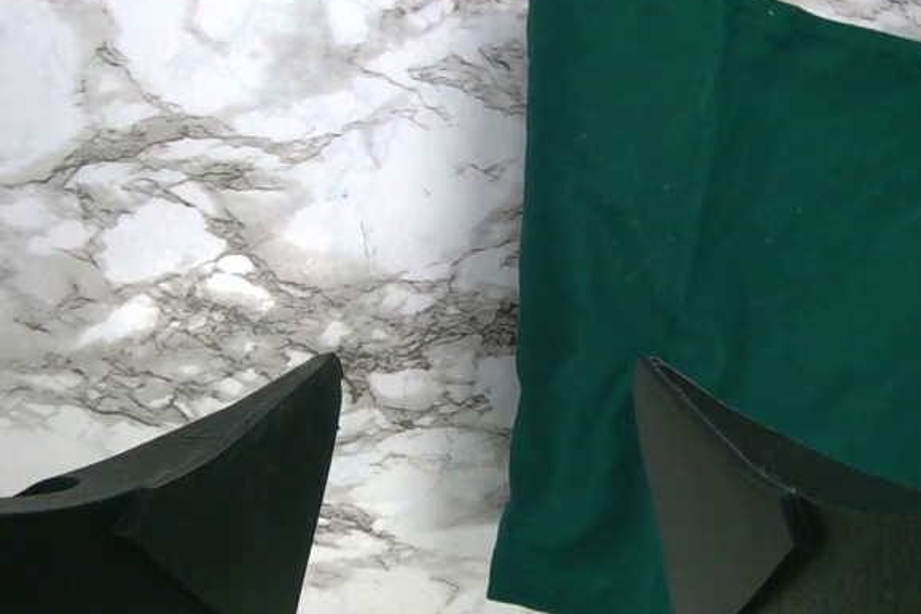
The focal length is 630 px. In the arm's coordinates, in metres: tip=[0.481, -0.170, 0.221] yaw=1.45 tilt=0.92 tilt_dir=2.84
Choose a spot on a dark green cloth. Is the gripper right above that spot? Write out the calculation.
Dark green cloth: pixel (770, 188)
Spot straight below the gripper: (416, 334)
Offset right in the picture: about 0.176 m
Offset up in the picture: about 0.076 m
Picture right, in the arm's axes = (cos(yaw), sin(yaw)) = (cos(1.45), sin(1.45)) = (0.121, 0.993)
Picture up, in the arm's axes = (-sin(yaw), cos(yaw)) = (-0.993, 0.121)
Move = offset right * picture right + offset up * picture up = 0.176 * (0.121, 0.993) + 0.076 * (-0.993, 0.121) = (-0.054, 0.184) m
Target = tip + move = (0.481, -0.170) + (-0.054, 0.184) = (0.427, 0.014) m
Length of the move = sqrt((-0.054)^2 + 0.184^2) = 0.192 m
Lined up (within 0.02 m)? 0.192 >= 0.02, so no
